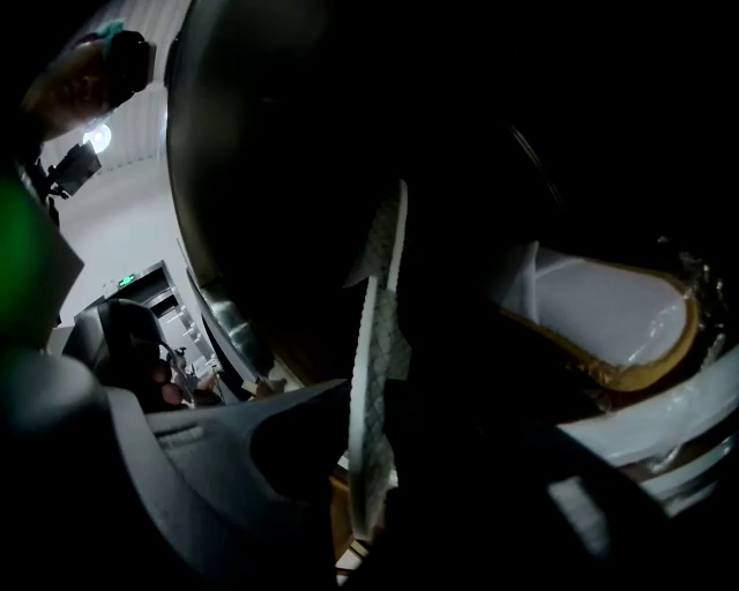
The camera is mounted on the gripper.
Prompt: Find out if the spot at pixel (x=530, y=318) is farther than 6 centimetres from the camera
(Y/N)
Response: Y

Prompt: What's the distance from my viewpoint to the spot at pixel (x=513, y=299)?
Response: about 14.1 centimetres

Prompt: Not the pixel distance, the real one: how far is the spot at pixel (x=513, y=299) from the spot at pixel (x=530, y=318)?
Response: about 3.3 centimetres

